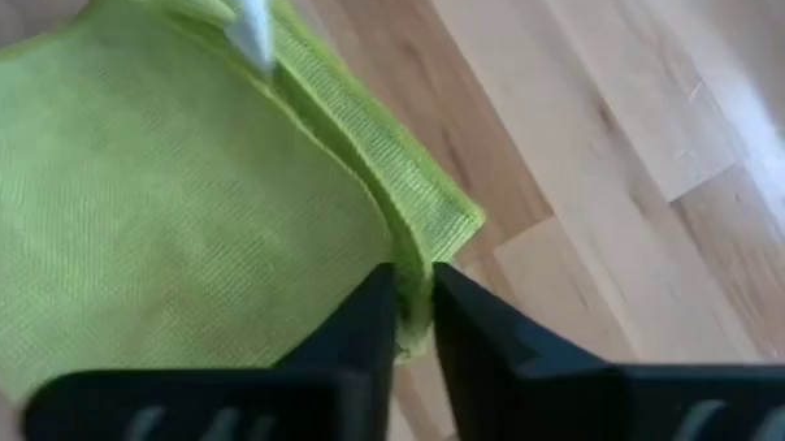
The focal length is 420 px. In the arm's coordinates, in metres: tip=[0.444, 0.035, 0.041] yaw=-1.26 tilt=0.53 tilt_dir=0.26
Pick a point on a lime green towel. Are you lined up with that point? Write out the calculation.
Lime green towel: pixel (189, 194)
Spot straight below the gripper: (400, 281)
Gap right in the image ≈ -0.076 m
Gap up in the image ≈ 0.030 m
Image right, in the arm's axes = (cos(yaw), sin(yaw)) = (cos(-1.26), sin(-1.26)) = (0.306, -0.952)
Image up, in the arm's axes = (-sin(yaw), cos(yaw)) = (0.952, 0.306)
Move = gap right · image right + gap up · image up = -0.076 · (0.306, -0.952) + 0.030 · (0.952, 0.306) = (0.005, 0.082) m
Target = tip + move = (0.444, 0.035) + (0.005, 0.082) = (0.449, 0.117) m
Length of the move = √(0.005² + 0.082²) = 0.082 m
Lined up (within 0.02 m)? 0.082 ≥ 0.02, so no
